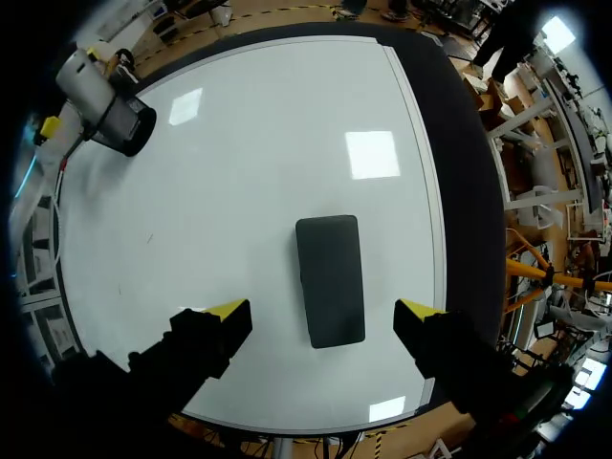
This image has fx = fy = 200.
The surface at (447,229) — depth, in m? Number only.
0.193
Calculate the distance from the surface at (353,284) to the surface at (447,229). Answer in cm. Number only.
13.2
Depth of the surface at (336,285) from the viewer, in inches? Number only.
5.8
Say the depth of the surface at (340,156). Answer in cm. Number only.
19.1
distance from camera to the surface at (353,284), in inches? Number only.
5.9
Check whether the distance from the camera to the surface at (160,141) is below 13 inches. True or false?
true
